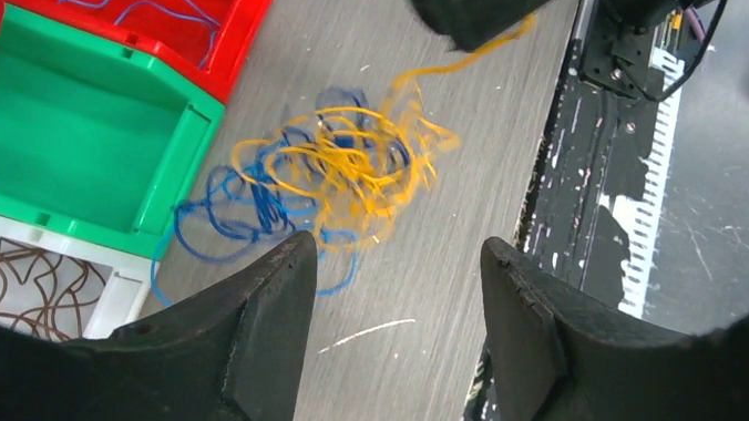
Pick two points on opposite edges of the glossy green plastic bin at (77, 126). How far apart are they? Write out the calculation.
Real span ≈ 12.0 cm
Opposite edges: (29, 223), (96, 37)
Span in pixels = sqrt((96 - 29)^2 + (223 - 37)^2) = 198 px
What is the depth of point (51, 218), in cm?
27.3
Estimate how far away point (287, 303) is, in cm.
11.3
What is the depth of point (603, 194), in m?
0.45
